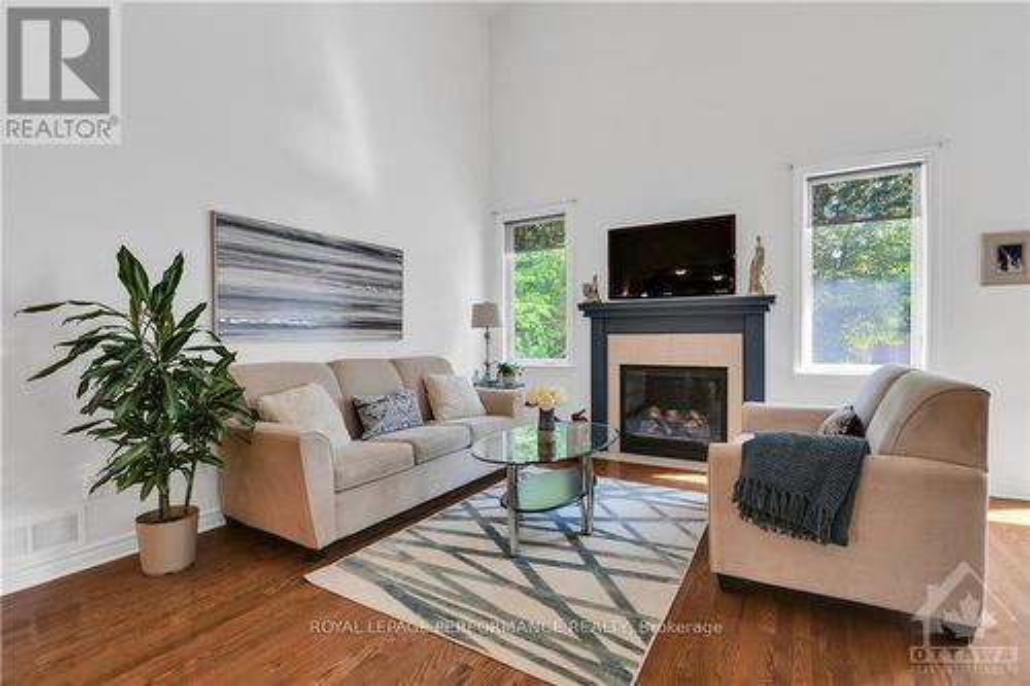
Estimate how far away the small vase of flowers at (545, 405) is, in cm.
306.0
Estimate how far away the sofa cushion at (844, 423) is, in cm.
235.4
